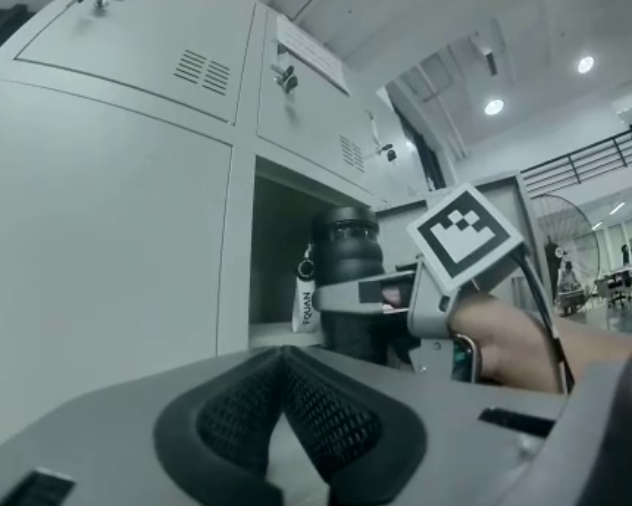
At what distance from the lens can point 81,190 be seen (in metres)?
0.111

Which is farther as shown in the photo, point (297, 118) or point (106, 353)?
point (297, 118)

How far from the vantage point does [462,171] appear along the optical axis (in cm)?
593.1

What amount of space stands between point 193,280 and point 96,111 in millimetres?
184

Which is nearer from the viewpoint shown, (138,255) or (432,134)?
(138,255)

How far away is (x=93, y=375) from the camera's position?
100 mm

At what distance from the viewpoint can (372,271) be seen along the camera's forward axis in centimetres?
24.4

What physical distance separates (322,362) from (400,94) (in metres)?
5.312

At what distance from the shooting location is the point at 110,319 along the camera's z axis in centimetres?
11.8

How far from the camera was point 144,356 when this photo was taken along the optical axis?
131 millimetres

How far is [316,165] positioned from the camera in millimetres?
324

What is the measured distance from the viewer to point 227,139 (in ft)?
0.713

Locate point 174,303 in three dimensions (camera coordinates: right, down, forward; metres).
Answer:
(-0.112, 0.043, 0.155)

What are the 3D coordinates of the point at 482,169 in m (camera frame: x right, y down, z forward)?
(4.893, -2.295, 5.556)

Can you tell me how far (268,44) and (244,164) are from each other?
0.984 feet

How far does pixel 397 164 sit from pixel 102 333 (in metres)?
0.696

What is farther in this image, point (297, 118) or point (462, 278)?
point (297, 118)

